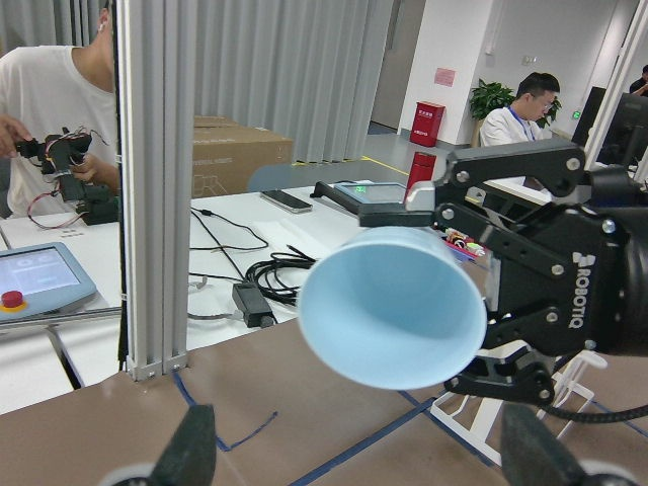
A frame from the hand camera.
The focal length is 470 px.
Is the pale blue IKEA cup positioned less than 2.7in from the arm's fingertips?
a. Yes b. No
b. No

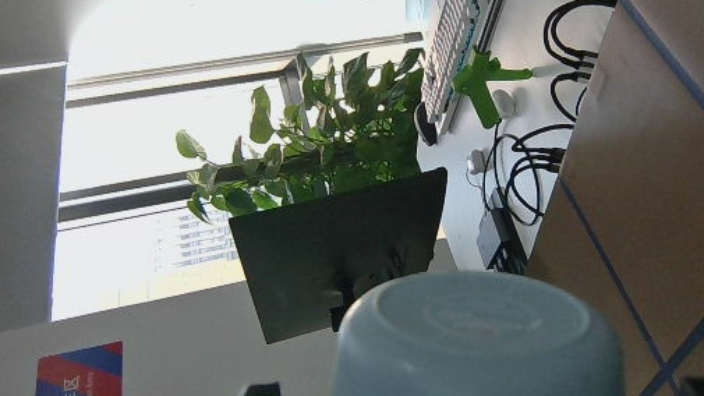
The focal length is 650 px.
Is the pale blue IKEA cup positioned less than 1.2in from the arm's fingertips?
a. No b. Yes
a. No

